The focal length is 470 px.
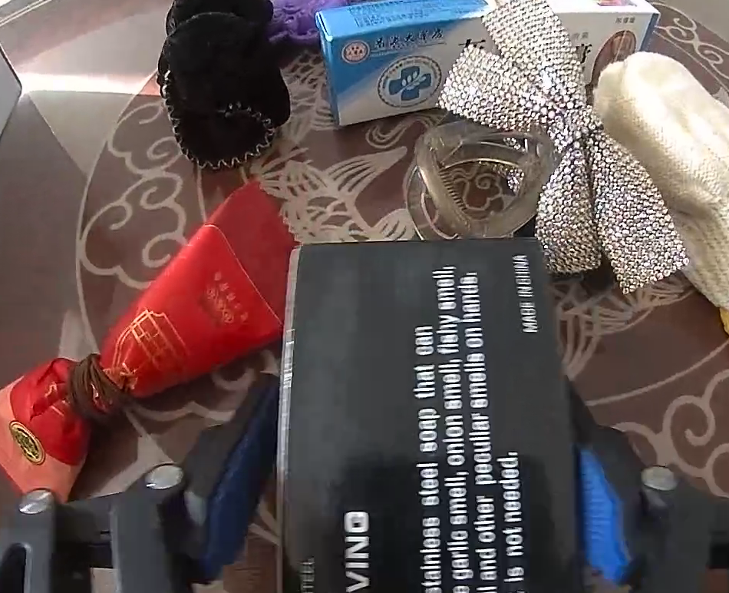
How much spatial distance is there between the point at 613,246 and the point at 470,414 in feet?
0.184

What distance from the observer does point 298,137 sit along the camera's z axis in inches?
6.83

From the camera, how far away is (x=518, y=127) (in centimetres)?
10.8

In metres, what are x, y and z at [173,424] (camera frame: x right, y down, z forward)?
(-0.056, 0.038, 0.127)

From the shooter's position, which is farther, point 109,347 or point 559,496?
point 109,347

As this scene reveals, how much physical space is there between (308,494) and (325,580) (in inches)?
0.67

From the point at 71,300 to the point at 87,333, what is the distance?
0.017 m

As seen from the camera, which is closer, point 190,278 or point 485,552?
point 485,552

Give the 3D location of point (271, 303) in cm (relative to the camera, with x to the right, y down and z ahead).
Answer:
(-2.6, 0.2, 13.0)

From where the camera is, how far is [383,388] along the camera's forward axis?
9.2 centimetres

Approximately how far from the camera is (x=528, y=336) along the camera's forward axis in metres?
0.096

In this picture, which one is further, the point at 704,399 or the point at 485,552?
the point at 704,399

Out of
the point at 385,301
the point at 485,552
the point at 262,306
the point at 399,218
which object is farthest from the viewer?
the point at 399,218

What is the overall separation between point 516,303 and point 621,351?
5.2 cm

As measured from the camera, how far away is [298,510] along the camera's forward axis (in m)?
0.082

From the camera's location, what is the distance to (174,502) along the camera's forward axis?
75 millimetres

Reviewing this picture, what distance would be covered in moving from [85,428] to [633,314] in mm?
167

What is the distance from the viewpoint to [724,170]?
0.339ft

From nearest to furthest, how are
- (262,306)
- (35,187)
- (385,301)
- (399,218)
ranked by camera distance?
(385,301)
(262,306)
(399,218)
(35,187)

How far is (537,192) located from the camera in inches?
4.44

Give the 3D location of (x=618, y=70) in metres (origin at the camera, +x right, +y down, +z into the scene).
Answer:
(0.076, -0.068, 0.116)

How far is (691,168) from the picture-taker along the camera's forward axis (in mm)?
104

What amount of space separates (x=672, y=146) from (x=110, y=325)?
18.2 centimetres
